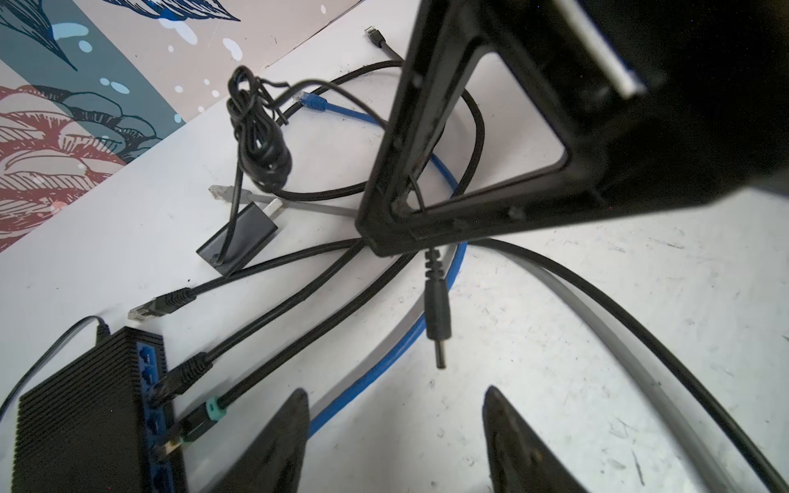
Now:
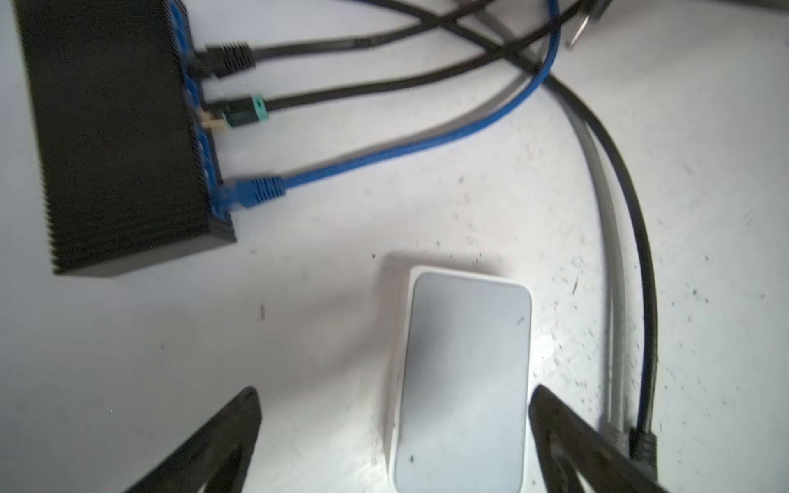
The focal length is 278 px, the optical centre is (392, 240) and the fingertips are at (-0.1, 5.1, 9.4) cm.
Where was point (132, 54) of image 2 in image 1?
[101, 420]
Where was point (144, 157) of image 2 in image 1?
out of view
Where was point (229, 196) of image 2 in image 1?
out of view
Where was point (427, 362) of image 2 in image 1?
out of view
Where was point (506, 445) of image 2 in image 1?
out of view
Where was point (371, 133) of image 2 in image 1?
[330, 375]
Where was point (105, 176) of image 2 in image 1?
out of view
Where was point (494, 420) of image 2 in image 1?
out of view
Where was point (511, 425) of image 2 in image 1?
out of view
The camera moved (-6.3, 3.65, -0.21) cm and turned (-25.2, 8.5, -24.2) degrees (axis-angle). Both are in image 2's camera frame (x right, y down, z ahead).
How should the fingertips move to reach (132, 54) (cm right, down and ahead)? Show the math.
In image 1: (101, 420)
Lens distortion: small
With the camera's turn undone = (101, 420) rotated by (25.2, -8.5, 24.2) degrees = (1, 150)
Disparity in x = 1 - 132 = -131 px
Pixels from centre = 1 - 392 = -391 px
Depth = (focal length * move right - pixels from centre * move ahead) / disparity = (278 * (-6.3) - (-391) * (-0.21)) / (-131) = (-1751.4 - 82.11) / (-131) = -1833.51 / (-131) = 14.0 cm
Right of the camera ~ -13.2 cm
Down from the camera ~ -8.8 cm
Offset = (right, down, depth) - fingertips = (-13.2, -8.8, 14.0) - (-0.1, 5.1, 9.4) = (-13.1, -13.9, 4.6) cm
Between the fingers? no
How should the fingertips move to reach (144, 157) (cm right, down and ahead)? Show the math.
In image 1: out of view, so can't triangulate
Depth ~ 13.1 cm
Right of the camera ~ -11.8 cm
Down from the camera ~ -3.7 cm
Offset = (right, down, depth) - fingertips = (-11.8, -3.7, 13.1) - (-0.1, 5.1, 9.4) = (-11.7, -8.8, 3.7) cm
Between the fingers? no
